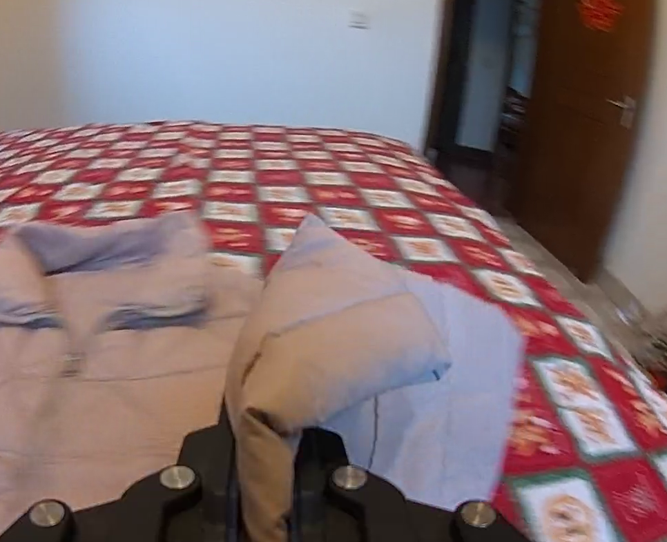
Operator: Report the depth value at pixel (92, 389). Give it in cm. Round it. Don't use digits.
Robot: twenty-seven centimetres
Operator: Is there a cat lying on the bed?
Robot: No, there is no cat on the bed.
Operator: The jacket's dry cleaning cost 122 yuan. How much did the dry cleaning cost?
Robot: 122 yuan.
Operator: Tell me the distance from the camera to the open brown door @ (588, 94). Give it in cm. Round it. Don't use digits.
Robot: one hundred eighty-seven centimetres
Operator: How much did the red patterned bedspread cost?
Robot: Can't tell from the photo.
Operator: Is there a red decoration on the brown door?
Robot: Yes, there is a red decoration near the top of the door.
Operator: camera to pixel (246, 289) distance pls
Give it in cm. Round it. Don't use digits.
Robot: forty-two centimetres
